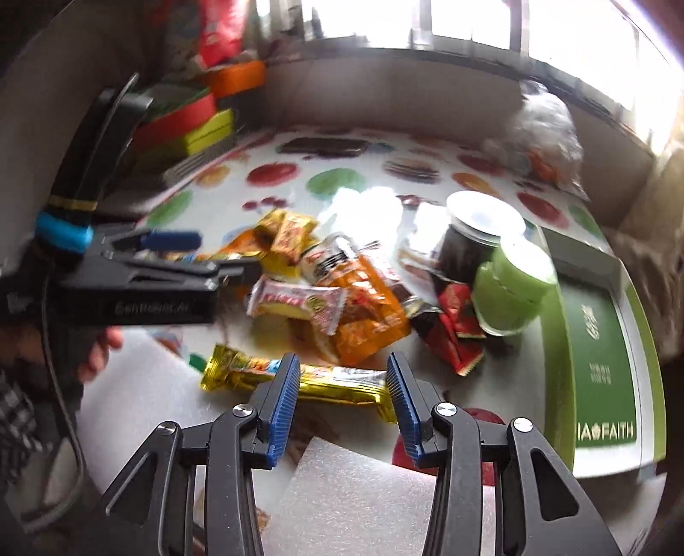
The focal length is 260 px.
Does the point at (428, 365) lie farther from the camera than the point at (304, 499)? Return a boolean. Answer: true
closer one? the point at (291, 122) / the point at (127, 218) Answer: The point at (127, 218) is in front.
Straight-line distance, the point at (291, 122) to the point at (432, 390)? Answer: I'd say 29.1 inches.
